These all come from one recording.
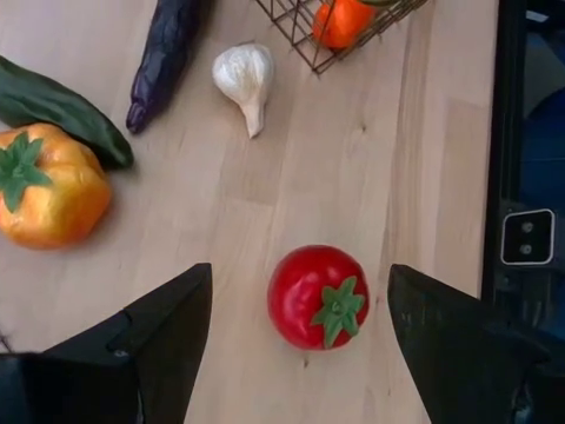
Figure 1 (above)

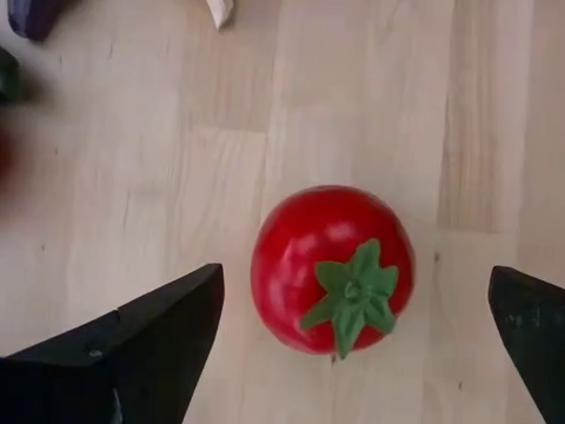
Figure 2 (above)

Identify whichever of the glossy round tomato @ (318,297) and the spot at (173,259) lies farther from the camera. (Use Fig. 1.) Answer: spot at (173,259)
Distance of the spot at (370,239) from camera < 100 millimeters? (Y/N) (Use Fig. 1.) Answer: N
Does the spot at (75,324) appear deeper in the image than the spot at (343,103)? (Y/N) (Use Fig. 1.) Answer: N
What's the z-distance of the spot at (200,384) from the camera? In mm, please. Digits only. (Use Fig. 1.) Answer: 274
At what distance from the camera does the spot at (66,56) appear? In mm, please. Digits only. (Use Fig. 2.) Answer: 213
